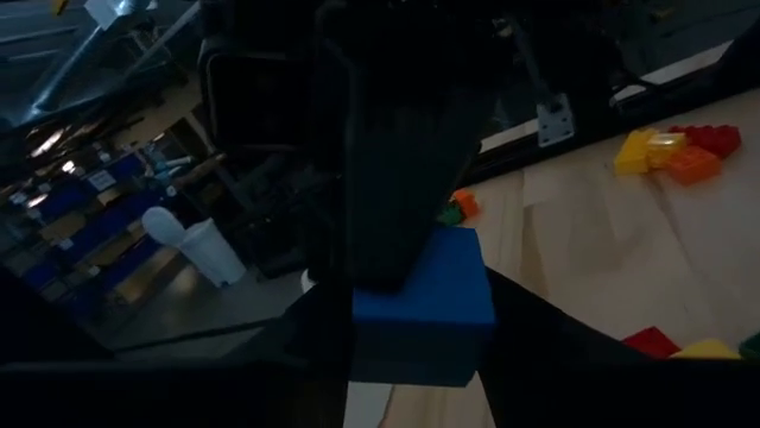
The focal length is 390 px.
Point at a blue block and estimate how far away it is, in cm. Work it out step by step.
Pixel: (428, 297)
Edge pixels: (353, 303), (493, 308)
Apparent size = √((493 − 353)² + (308 − 303)²) = 140 px
Real size ≈ 2.9 cm
Depth = focal length × real size ÷ apparent size = 390 × 2.9 ÷ 140 = 8.1 cm
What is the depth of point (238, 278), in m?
3.61
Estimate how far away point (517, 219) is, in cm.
49.7
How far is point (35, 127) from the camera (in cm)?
423.1
